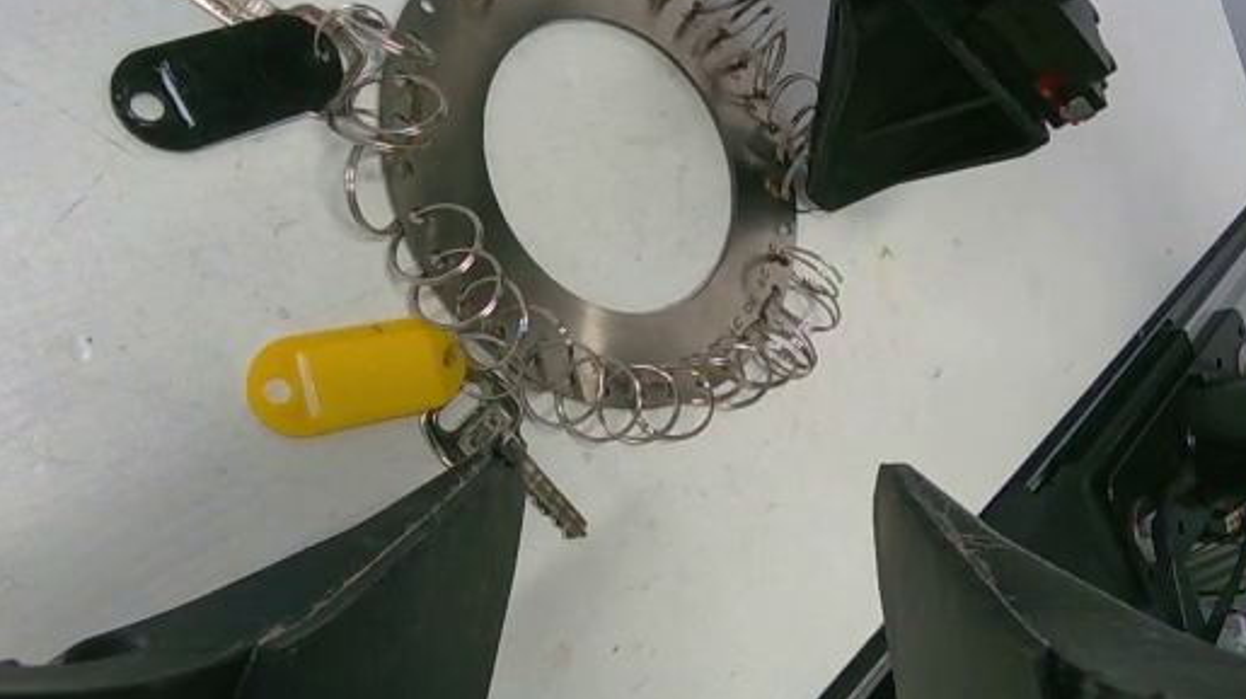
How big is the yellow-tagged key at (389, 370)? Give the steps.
Real size: about 4.9 cm
Edges: (247, 395), (466, 358)
Size in the image = sqrt((466 - 247)^2 + (395 - 358)^2) = 222 px
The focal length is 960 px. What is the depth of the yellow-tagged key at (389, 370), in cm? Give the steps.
Depth = focal length * real size / size in the image = 960 * 4.9 / 222 = 21.2 cm
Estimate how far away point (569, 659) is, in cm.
24.3
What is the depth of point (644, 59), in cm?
28.6
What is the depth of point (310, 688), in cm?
7.8
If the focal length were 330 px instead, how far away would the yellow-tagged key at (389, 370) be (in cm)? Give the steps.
Depth = focal length * real size / size in the image = 330 * 4.9 / 222 = 7.3 cm
